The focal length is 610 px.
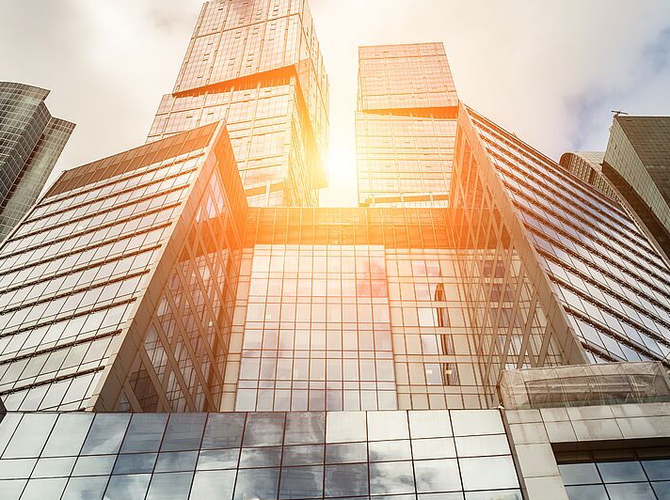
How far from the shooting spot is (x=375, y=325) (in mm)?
66147

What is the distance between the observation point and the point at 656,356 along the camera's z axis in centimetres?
4442

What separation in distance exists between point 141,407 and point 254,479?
15800 millimetres

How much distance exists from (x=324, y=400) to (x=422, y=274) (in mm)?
21957

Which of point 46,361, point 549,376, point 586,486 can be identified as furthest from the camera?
point 46,361

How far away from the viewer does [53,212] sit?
6950 centimetres

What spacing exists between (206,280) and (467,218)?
100ft

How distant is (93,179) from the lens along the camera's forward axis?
72687mm

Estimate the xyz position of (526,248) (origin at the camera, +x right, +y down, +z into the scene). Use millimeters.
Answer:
(15046, -92, 48858)

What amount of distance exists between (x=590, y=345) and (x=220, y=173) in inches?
1760

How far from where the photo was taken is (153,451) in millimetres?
31000

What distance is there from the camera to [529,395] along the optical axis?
31404 mm

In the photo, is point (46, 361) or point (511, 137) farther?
point (511, 137)

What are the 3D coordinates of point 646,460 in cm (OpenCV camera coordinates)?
(1427, 967, 2846)

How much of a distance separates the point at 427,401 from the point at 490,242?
16.8 metres

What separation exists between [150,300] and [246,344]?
19.6m

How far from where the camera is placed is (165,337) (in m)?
48.0

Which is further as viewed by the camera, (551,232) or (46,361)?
(551,232)

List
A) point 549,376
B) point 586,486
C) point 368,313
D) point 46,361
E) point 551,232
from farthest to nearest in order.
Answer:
1. point 368,313
2. point 551,232
3. point 46,361
4. point 549,376
5. point 586,486

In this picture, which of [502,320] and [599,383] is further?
[502,320]

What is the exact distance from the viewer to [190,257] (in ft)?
186

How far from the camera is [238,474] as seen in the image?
96.6 ft

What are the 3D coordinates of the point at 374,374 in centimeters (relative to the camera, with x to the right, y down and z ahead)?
(397, 1244, 6095)
